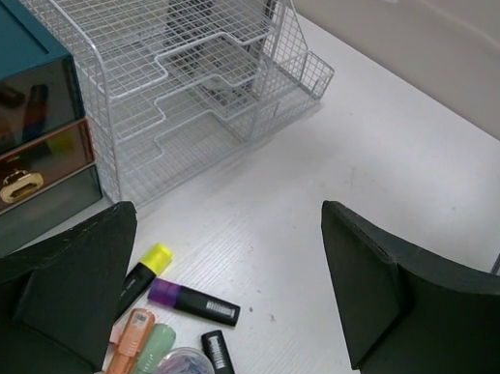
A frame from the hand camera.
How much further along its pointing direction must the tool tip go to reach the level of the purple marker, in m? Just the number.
0.073
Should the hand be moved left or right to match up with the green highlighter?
left
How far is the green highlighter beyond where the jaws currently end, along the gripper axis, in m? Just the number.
0.027
